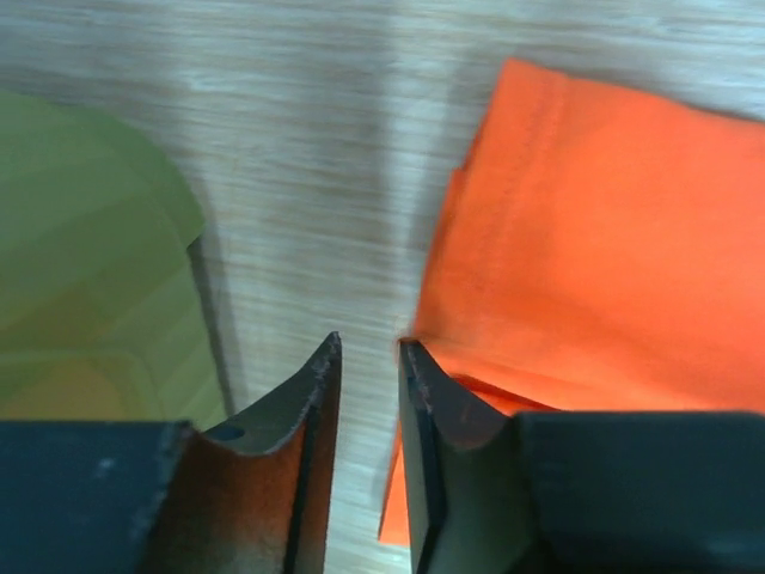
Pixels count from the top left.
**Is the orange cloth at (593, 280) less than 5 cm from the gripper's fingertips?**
No.

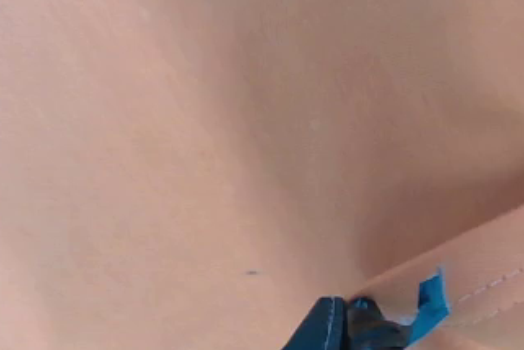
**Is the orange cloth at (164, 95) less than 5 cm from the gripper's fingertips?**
No.

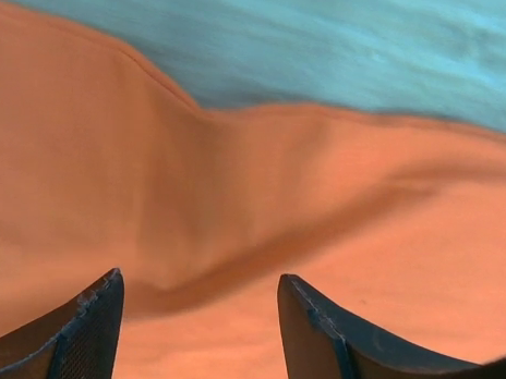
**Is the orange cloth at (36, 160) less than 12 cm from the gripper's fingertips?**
Yes.

